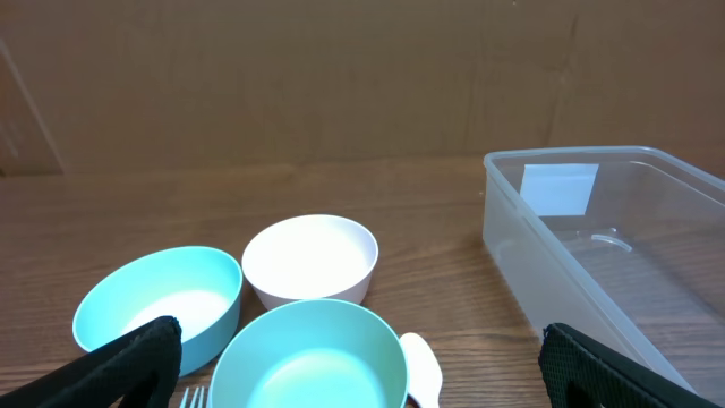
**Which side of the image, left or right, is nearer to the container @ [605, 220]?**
right

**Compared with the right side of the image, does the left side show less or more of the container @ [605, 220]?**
less

